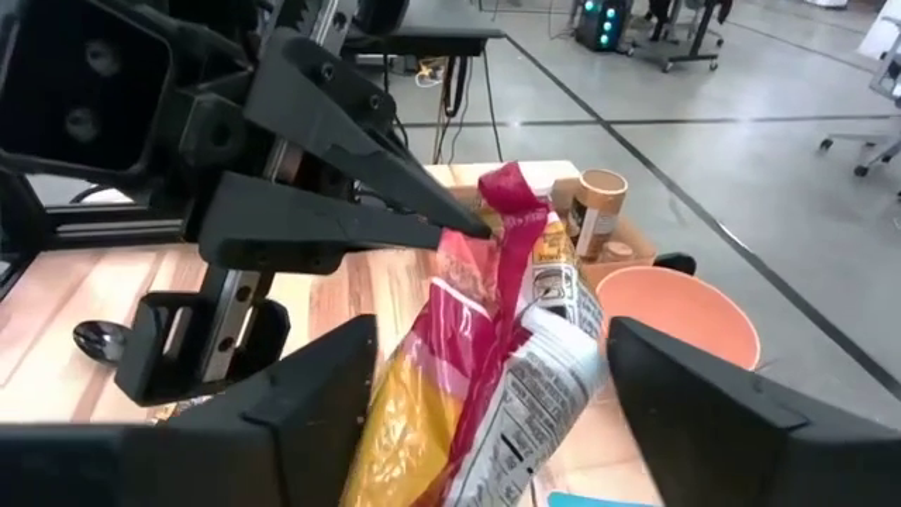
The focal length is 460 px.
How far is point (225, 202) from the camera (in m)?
0.134
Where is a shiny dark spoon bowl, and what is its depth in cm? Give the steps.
Location: (99, 335)
Edge pixels: (92, 358), (104, 321)
Size in the image = sqrt((104 - 92)^2 + (358 - 321)^2) = 39 px
Actual size: about 3.6 cm
Distance from the camera = focal length * actual size / size in the image = 460 * 3.6 / 39 = 42.5 cm
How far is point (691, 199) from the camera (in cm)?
243.0
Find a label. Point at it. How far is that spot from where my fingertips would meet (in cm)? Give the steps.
Where the fingertips would meet: pixel (495, 333), depth: about 10.9 cm
Label: pixel (555, 371), depth: about 9.7 cm
Ahead = object depth - fingertip depth = 9.7 - 10.9 = -1.2 cm
Right of the fingertips: about 1.2 cm
Down from the fingertips: about 0.6 cm
Straight-line distance = sqrt(ahead^2 + right^2 + down^2) = sqrt((-1.2)^2 + 1.2^2 + 0.6^2) = 1.8 cm
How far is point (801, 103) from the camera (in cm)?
371.1
